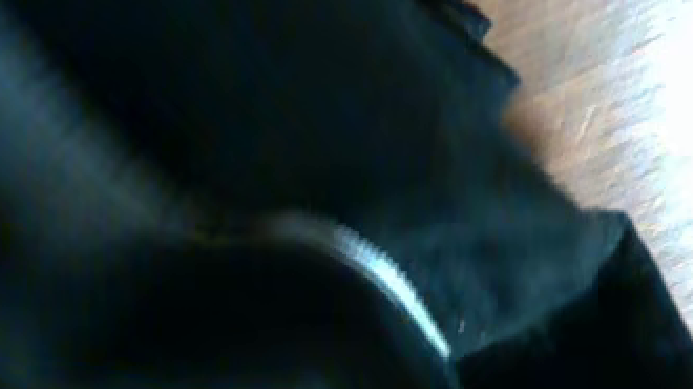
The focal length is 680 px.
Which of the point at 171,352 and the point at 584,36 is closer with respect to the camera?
the point at 584,36

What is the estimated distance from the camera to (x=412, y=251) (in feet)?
0.290

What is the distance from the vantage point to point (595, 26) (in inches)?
3.01

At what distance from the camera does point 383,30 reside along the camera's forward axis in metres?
0.077

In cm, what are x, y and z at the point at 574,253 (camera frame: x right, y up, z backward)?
(3.1, -0.8, -9.0)

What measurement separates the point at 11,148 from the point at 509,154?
0.061 metres

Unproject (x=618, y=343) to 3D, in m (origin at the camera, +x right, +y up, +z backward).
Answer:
(0.038, -0.021, -0.091)

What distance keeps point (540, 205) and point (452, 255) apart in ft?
0.044

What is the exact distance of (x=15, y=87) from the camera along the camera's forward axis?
0.084m

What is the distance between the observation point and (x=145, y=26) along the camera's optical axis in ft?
0.261

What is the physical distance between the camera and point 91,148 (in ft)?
0.284

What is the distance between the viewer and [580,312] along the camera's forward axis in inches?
3.63

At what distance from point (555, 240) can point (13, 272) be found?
7.3cm

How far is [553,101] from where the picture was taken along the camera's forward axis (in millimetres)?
82

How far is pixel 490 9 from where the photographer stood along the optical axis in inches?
3.01

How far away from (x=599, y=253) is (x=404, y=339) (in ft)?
0.096

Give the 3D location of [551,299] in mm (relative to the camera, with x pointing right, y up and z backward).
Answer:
(28, -14, -91)
